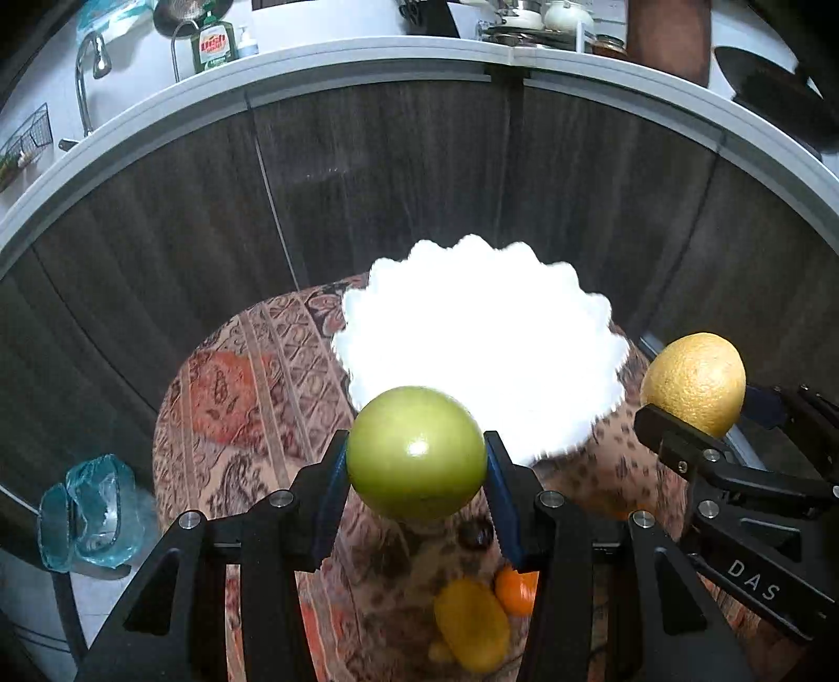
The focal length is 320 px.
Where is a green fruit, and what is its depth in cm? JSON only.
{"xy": [415, 448], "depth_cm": 8.9}
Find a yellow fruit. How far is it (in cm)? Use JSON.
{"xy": [691, 375], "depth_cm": 9.5}
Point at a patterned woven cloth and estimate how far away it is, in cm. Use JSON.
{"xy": [255, 408], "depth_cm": 31.0}
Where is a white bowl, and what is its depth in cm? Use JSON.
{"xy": [491, 328], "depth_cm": 36.3}
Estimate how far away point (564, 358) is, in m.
0.327
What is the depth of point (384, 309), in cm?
34.7
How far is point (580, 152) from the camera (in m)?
0.382
